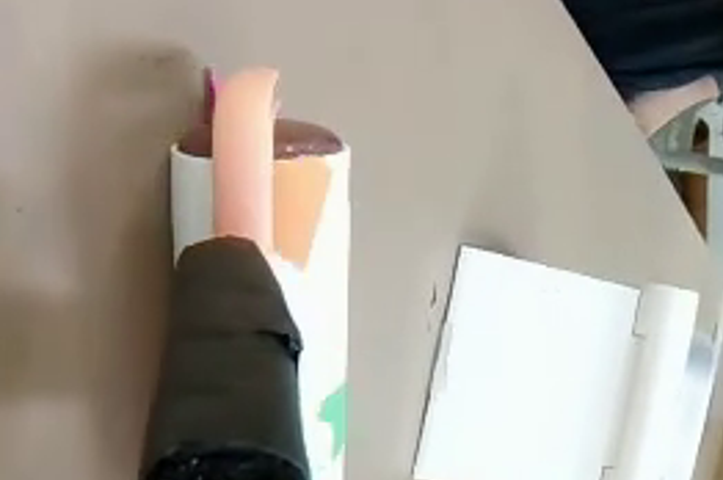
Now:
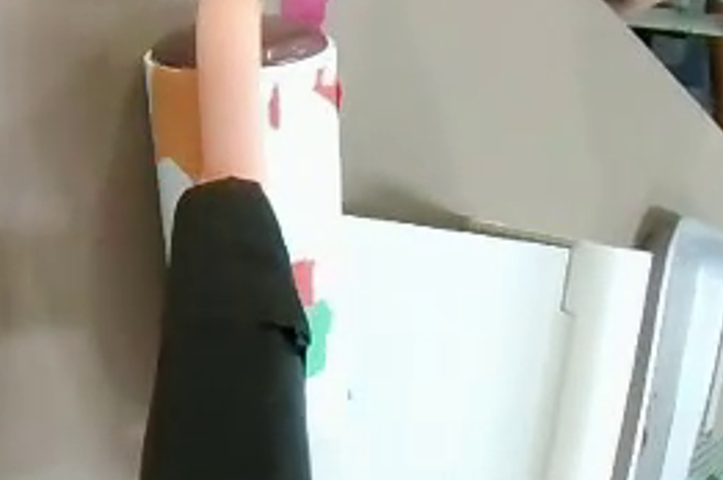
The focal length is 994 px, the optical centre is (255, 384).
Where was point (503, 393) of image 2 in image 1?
[586, 399]
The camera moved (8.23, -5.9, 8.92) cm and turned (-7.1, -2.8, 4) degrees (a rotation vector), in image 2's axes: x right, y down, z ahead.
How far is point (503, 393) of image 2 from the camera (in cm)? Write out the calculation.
Match in image 1: (586, 399)
Lens distortion: too large to triangulate
Depth ≈ 32.3 cm
